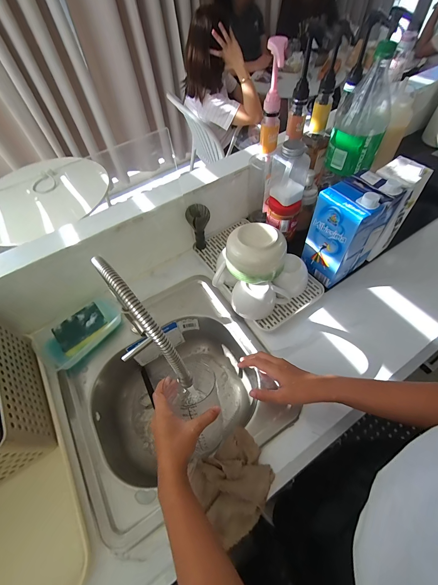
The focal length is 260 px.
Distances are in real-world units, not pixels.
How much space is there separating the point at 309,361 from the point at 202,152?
4.457ft

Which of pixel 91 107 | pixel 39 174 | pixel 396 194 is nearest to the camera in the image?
pixel 396 194

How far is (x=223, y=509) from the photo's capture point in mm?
377

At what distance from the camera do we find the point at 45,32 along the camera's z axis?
1.203 meters

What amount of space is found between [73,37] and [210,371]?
66.91 inches

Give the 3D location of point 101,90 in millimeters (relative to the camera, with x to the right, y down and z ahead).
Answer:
(-667, -1148, 1488)

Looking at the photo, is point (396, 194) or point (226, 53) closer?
point (396, 194)

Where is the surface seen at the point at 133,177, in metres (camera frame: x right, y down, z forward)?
(-0.611, -0.829, 1.886)

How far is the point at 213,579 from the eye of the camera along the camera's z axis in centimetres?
26.1

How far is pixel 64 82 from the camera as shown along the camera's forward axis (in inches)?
53.99

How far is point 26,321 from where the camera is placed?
557 millimetres

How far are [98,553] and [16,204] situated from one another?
1.182 meters

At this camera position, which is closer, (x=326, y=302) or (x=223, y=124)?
(x=326, y=302)

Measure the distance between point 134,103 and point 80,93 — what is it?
0.316 m

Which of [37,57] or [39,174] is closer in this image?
[39,174]

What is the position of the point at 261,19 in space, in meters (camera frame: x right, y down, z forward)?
(0.253, -1.628, 1.555)

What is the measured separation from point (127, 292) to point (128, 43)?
5.826ft

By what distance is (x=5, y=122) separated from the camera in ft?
4.384

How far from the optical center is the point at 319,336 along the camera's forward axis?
529 mm

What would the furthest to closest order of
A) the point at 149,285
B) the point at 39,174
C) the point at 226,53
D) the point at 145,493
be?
the point at 39,174 > the point at 226,53 > the point at 149,285 > the point at 145,493

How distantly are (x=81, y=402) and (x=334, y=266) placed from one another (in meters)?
0.554

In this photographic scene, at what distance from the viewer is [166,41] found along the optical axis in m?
1.442

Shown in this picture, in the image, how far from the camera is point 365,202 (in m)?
0.429
